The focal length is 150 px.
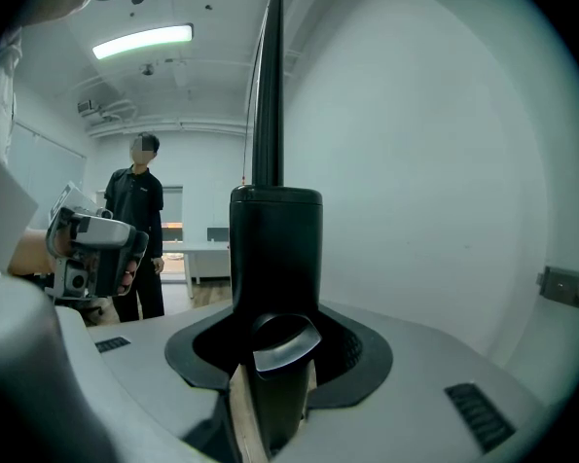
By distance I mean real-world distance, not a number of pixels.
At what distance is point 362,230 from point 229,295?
7.030 ft

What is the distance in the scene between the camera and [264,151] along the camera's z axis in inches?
3.00

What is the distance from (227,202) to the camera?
248.9 cm

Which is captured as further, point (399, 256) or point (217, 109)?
point (217, 109)

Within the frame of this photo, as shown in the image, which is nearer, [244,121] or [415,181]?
[415,181]

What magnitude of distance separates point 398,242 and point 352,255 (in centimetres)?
27.9

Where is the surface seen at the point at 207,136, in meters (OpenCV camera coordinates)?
(-1.540, -1.797, 2.250)

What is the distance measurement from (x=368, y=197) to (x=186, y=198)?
8.875 ft

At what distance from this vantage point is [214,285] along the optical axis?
232.5 centimetres

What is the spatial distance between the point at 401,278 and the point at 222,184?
2.758m

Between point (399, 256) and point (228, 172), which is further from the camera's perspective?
point (228, 172)

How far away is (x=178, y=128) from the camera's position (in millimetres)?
1888

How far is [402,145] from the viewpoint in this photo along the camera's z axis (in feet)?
1.625

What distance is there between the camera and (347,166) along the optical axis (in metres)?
0.816

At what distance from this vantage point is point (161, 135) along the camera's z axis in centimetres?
189.0

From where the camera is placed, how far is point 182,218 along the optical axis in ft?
7.197

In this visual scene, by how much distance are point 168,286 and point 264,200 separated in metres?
2.963

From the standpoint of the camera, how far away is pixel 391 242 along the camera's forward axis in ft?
1.936

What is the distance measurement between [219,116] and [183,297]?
3.097 meters

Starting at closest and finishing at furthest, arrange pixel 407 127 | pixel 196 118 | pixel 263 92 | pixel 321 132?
pixel 263 92, pixel 407 127, pixel 321 132, pixel 196 118

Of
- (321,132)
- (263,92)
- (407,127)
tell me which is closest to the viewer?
(263,92)

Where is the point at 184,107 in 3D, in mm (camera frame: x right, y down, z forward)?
(-2000, -2376, 1896)

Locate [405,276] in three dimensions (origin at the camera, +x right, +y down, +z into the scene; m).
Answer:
(0.490, 0.194, 0.522)
